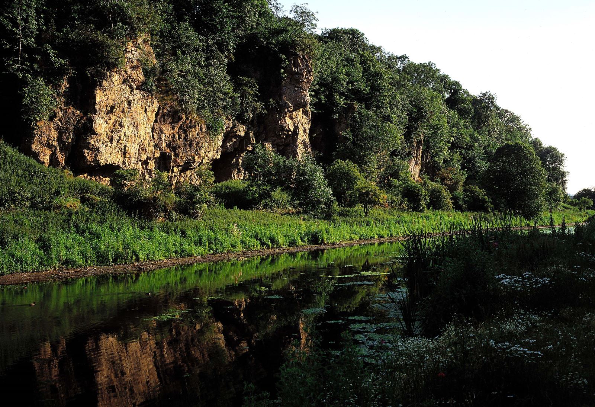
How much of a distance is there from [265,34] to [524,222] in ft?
91.7

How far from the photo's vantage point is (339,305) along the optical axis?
11.0 meters

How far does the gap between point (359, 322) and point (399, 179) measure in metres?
39.1

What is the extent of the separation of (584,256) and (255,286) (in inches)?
354

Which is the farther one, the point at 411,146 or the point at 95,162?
the point at 411,146

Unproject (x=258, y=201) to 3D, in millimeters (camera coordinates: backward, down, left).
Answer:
(-29703, -170, 2731)

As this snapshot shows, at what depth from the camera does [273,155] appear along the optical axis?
115 feet

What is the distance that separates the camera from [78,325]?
931 centimetres

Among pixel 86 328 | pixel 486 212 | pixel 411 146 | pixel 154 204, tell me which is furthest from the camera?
pixel 411 146

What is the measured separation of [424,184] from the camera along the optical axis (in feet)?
152

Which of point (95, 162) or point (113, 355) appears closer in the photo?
point (113, 355)

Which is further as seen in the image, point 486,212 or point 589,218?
point 486,212

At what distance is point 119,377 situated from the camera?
6.57m

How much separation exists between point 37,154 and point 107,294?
1441cm

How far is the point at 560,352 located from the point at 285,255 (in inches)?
700

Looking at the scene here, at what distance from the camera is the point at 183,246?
19469 millimetres

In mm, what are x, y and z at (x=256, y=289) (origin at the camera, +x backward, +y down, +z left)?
(-13039, 2667, 1268)

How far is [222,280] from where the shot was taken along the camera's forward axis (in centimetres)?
1480

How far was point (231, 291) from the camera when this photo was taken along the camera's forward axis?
1295 cm

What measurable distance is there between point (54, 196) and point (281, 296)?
43.8 feet

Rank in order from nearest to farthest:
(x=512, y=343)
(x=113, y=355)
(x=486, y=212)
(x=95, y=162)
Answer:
(x=512, y=343) < (x=113, y=355) < (x=95, y=162) < (x=486, y=212)

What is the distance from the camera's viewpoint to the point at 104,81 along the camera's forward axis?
25156mm

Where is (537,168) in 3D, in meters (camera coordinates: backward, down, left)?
(-44.19, -3.67, -25.06)
